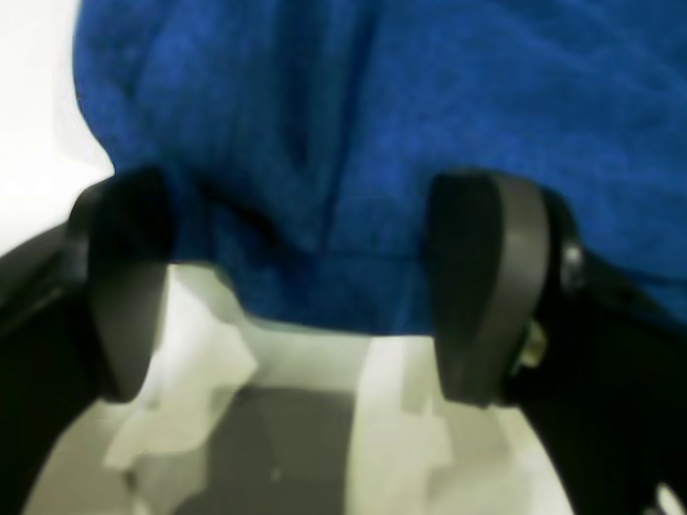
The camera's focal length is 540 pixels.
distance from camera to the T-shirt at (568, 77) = 13.0 cm.
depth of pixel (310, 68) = 10.8 cm.
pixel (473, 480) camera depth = 14.0 cm.
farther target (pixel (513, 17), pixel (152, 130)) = Pixel (513, 17).
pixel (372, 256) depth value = 11.2 cm.
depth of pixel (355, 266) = 11.2 cm.
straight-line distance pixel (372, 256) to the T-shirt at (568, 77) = 6.7 cm.
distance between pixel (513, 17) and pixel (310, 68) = 5.4 cm.
